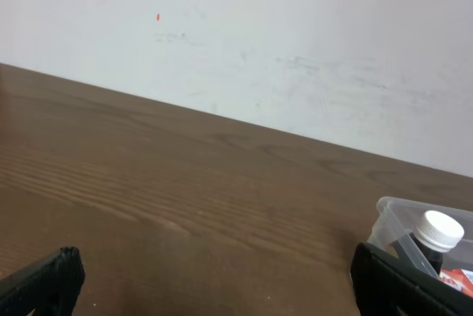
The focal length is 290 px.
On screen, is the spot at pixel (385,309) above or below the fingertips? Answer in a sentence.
The spot at pixel (385,309) appears below the fingertips in the frame.
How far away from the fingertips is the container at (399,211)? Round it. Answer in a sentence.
The straight-line distance between the gripper tips and the container is 26 cm.
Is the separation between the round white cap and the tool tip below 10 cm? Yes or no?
No
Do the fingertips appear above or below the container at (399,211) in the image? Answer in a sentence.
The fingertips appear below the container at (399,211) in the image.
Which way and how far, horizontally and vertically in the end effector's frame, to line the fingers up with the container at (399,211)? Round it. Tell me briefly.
You'd move 19 cm to the right and 9 cm down.
